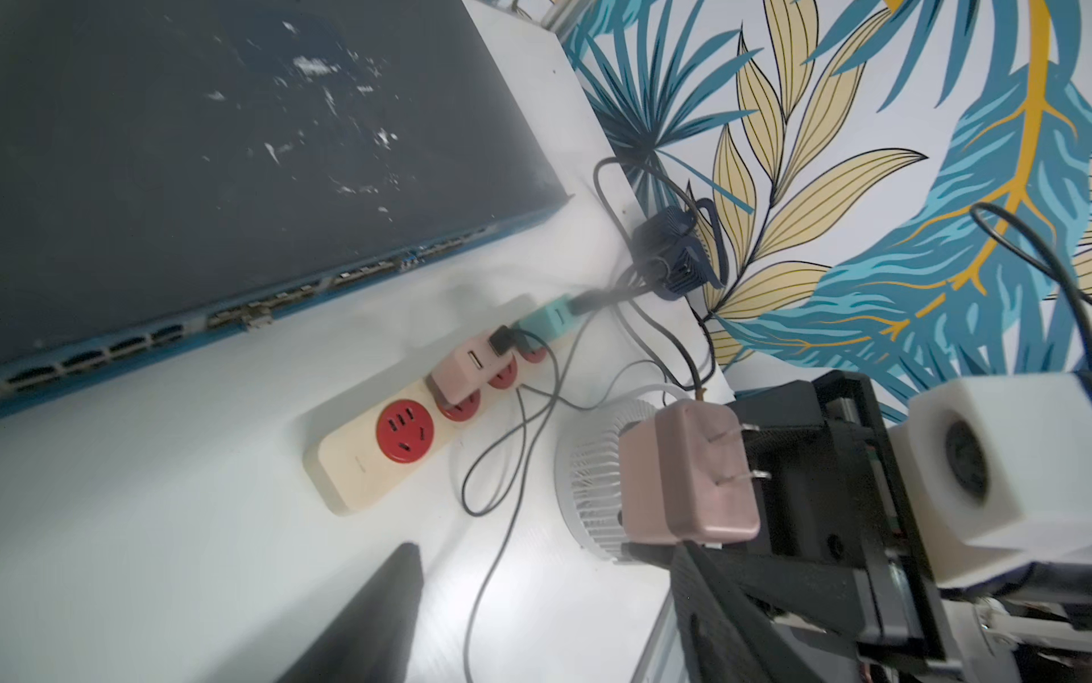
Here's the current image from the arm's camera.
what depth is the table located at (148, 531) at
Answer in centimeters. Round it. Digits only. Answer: 17
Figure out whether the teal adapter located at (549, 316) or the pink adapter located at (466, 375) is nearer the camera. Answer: pink adapter
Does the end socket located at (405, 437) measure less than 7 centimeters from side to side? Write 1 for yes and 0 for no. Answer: 1
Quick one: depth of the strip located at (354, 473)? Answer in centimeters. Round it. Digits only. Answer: 21
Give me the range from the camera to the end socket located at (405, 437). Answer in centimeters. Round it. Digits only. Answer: 24
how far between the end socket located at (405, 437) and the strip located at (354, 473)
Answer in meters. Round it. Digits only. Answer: 0.03
